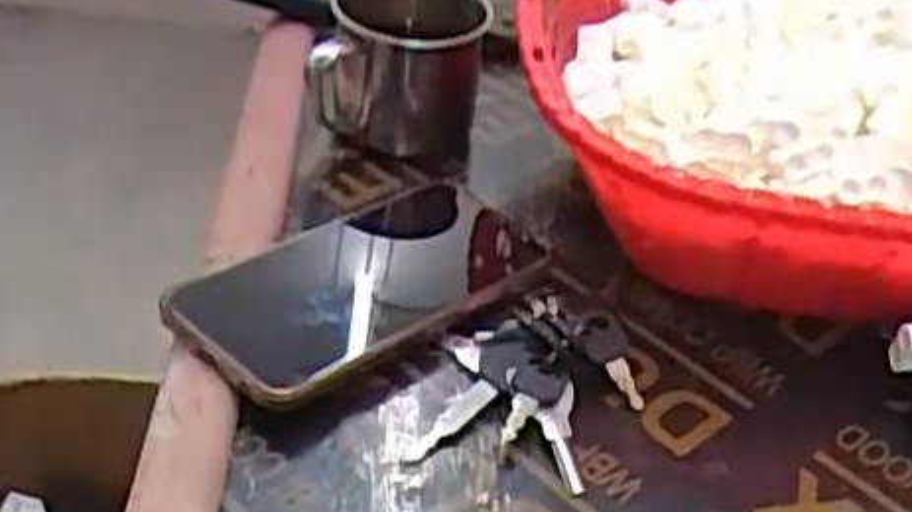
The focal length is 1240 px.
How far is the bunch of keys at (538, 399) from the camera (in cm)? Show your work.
Edge pixels: (403, 463), (620, 325)
True span ≈ 10.4 cm
Span in the image = √((620 - 403)² + (463 - 325)²) = 257 px
Depth = focal length × true span / span in the image = 1240 × 10.4 / 257 = 50.2 cm
